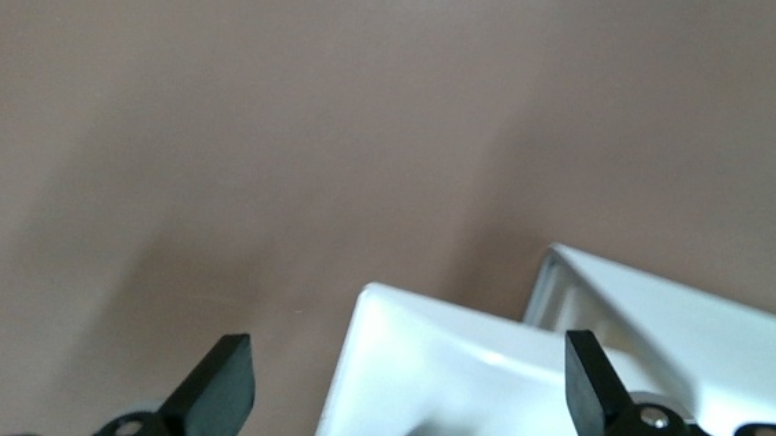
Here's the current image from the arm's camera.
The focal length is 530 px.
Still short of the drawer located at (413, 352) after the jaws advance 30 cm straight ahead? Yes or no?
No
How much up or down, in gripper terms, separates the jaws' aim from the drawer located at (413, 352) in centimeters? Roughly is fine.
7 cm down
